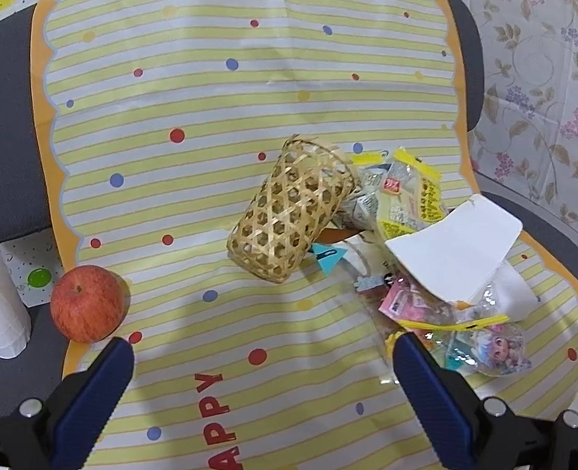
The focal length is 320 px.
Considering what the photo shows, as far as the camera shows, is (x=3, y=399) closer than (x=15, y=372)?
Yes

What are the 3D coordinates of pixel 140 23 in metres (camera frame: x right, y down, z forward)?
(-0.147, -0.223, 0.257)

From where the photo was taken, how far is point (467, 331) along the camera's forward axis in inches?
8.81

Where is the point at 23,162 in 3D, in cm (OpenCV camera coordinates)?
(-28.3, -8.4, 25.6)

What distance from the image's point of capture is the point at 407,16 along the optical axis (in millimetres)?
370

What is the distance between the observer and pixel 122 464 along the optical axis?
0.166 m

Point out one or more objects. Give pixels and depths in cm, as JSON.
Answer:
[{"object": "red apple", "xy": [88, 296], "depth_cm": 24.6}, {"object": "card", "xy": [458, 252], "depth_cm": 26.1}, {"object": "woven bamboo basket", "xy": [290, 210], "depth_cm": 28.6}]

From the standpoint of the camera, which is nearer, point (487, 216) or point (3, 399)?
point (3, 399)

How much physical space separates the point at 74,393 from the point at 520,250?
0.457 meters

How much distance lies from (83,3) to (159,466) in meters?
0.441

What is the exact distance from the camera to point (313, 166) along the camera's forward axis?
0.297m

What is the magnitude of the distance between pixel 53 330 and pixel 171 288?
0.149m

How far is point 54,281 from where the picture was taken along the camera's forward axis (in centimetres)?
48.1

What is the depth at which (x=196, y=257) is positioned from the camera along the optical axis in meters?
0.349

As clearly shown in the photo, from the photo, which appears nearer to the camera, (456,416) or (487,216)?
(456,416)

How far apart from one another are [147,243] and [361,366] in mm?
255

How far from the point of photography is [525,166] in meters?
0.539

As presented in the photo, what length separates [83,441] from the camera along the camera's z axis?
6.0 centimetres
